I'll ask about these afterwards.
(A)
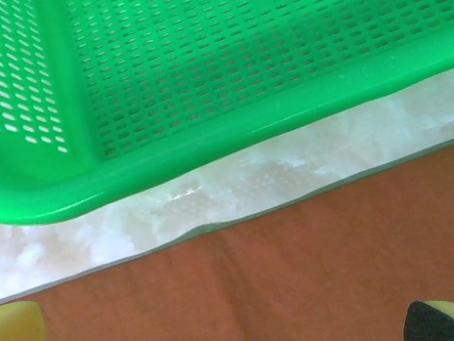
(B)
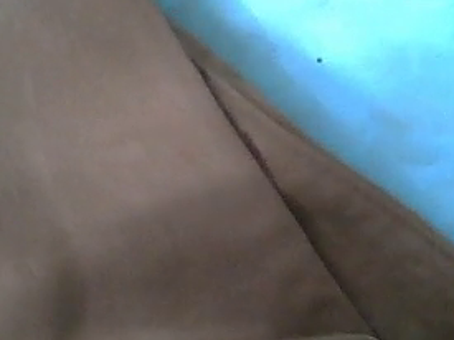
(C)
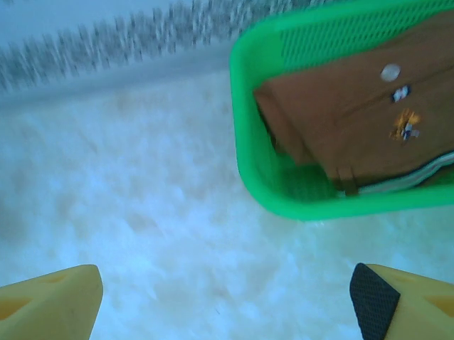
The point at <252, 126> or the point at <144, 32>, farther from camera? the point at <144, 32>
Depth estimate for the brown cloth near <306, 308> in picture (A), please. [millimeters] 214 mm
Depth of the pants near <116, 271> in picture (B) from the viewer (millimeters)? 243 mm
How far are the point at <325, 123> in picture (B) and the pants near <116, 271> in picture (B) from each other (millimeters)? 95 mm
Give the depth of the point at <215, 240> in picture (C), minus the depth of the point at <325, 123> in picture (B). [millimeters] 129 mm
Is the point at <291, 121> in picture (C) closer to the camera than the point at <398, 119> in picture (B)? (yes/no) no
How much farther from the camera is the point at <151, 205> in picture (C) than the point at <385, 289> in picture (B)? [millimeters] 184 mm
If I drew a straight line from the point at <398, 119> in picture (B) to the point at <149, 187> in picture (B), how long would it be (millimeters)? 90 mm
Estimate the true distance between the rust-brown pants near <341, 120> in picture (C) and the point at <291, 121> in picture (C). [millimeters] 48 mm
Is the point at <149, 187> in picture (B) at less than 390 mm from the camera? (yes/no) yes
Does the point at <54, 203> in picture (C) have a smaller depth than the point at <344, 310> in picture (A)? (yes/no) no
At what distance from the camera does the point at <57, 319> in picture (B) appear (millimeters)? 258 mm
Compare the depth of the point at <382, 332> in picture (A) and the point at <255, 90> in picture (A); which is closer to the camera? the point at <382, 332> in picture (A)
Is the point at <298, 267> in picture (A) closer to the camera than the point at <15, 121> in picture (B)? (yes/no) yes
